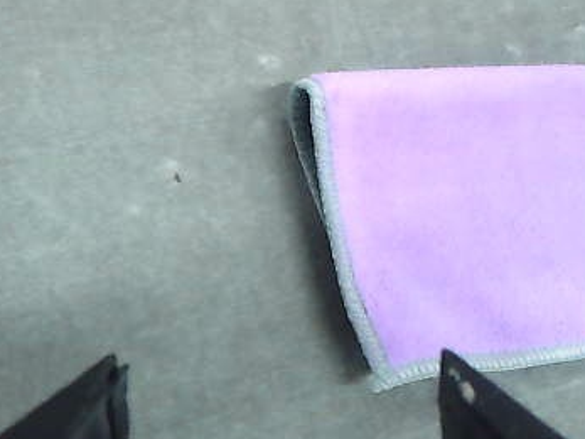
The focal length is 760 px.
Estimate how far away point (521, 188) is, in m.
0.321
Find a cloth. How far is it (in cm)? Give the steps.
Pixel: (521, 216)
Edges: (521, 66), (567, 358)
Apparent size = sqrt((567 - 521)^2 + (358 - 66)^2) = 296 px
True size ≈ 12.7 cm
Depth = focal length * true size / apparent size = 760 * 12.7 / 296 = 32.6 cm
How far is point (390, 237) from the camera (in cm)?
29.0
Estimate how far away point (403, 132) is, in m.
0.307
